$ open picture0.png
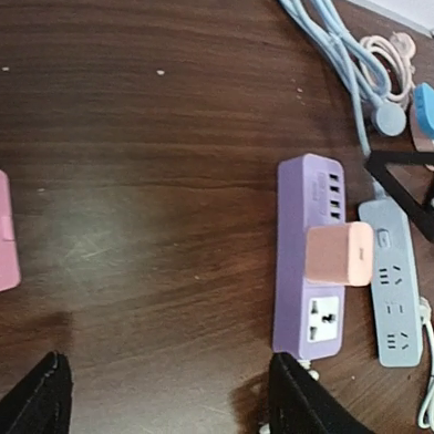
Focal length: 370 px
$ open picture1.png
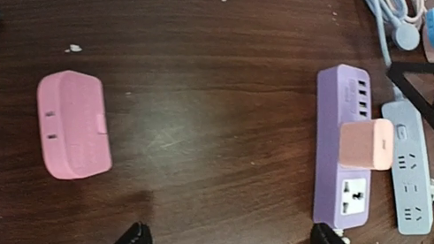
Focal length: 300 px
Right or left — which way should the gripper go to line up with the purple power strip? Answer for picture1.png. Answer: right
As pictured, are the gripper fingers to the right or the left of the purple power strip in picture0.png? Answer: left
